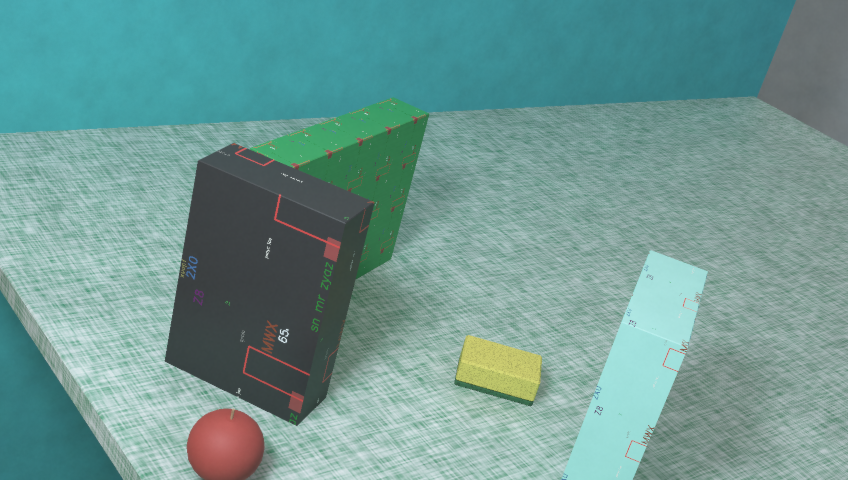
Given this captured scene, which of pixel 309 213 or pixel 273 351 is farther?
pixel 273 351

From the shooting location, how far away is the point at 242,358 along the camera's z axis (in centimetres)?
110.2

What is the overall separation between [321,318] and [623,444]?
0.301 meters

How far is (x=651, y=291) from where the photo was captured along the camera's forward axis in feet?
3.455

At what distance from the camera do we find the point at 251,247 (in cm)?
105.1

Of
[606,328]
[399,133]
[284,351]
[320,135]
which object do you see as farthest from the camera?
[606,328]

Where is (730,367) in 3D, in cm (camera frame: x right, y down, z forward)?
(38.6, 16.1, 141.9)

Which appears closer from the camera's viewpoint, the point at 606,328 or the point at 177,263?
the point at 177,263

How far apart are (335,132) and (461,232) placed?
381mm

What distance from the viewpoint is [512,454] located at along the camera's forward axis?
3.773 ft

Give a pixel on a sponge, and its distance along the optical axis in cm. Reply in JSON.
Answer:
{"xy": [499, 370], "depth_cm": 122.0}

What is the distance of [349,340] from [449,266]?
254 millimetres

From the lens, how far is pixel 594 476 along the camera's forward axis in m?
1.055

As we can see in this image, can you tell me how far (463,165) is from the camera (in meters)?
1.782

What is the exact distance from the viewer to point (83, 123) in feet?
5.122

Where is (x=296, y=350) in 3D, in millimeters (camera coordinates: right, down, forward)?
(-121, 105, 1072)

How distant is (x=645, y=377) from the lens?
1000mm

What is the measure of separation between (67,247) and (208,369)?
28.1cm
